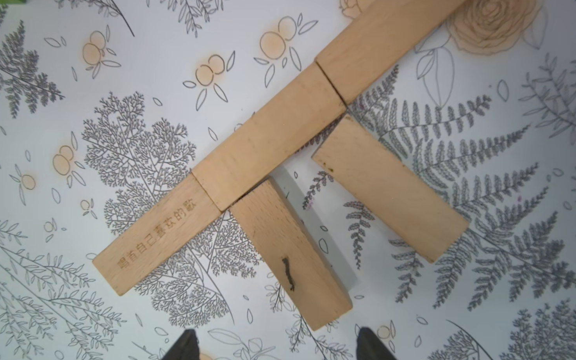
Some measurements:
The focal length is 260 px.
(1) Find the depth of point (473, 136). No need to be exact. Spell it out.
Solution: five inches
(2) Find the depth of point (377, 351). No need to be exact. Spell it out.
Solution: three inches
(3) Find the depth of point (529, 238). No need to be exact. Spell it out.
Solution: five inches
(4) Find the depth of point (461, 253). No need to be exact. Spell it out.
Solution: six inches
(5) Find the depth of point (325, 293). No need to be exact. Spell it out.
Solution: five inches
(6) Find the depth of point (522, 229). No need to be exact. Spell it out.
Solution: five inches
